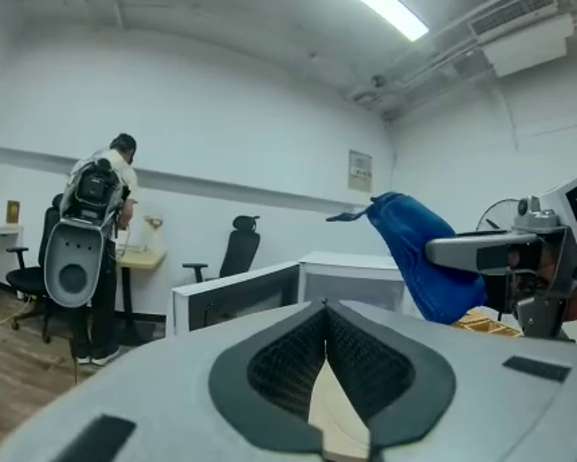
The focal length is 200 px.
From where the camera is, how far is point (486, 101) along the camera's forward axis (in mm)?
1404

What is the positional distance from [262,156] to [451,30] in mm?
2562

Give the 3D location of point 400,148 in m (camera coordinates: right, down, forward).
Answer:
(1.738, -1.266, 2.687)

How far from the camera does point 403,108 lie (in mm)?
2484

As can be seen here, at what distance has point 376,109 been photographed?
104.30 inches

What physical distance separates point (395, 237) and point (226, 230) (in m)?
2.072

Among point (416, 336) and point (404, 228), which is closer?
point (416, 336)

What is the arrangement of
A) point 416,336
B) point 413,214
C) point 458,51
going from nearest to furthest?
point 416,336 < point 413,214 < point 458,51

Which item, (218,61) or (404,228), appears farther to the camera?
(218,61)

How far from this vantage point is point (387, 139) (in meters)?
2.803

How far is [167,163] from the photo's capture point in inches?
70.13

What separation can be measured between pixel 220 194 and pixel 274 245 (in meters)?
0.807

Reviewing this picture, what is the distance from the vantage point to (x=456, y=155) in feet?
6.141

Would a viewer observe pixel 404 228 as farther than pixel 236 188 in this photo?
No

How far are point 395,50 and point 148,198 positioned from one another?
3181 mm

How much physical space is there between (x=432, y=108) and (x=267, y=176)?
2.522 meters

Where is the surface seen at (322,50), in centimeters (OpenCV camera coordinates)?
(35.2, -215.4, 183.9)

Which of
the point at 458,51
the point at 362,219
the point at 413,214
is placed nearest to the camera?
the point at 413,214

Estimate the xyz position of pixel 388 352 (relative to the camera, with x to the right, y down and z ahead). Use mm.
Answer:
(34, 45, 63)

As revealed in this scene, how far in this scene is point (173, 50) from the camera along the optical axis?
1.604 m

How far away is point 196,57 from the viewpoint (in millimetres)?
1710

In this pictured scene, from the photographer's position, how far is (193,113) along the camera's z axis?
1804 mm

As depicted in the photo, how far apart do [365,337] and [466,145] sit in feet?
9.384
